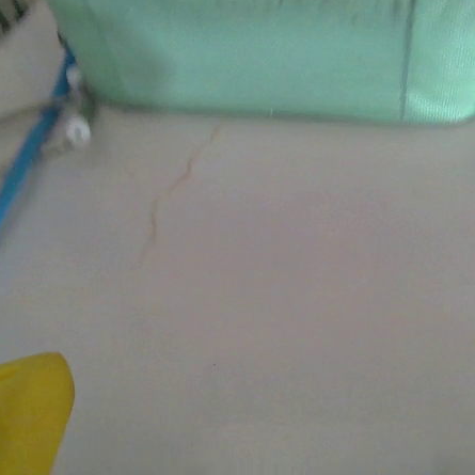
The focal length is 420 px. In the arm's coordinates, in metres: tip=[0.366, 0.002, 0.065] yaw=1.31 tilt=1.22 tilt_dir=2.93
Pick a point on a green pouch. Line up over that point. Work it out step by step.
Green pouch: pixel (283, 36)
Spot straight below the gripper: (296, 437)
Error right in the image ≈ 0.005 m, ignoring height (the point only appears left of the landing spot because of the viewpoint)
Error up in the image ≈ 0.153 m
Image right, in the arm's axes = (cos(yaw), sin(yaw)) = (cos(1.31), sin(1.31)) = (0.258, 0.966)
Image up, in the arm's axes = (-sin(yaw), cos(yaw)) = (-0.966, 0.258)
Move = error right · image right + error up · image up = 0.005 · (0.258, 0.966) + 0.153 · (-0.966, 0.258) = (-0.147, 0.044) m
New position = tip + move = (0.366, 0.002) + (-0.147, 0.044) = (0.219, 0.046) m
Distance to move = √((-0.147)² + 0.044²) = 0.153 m
Lined up before moving (within 0.02 m)? 0.153 ≥ 0.02, so no
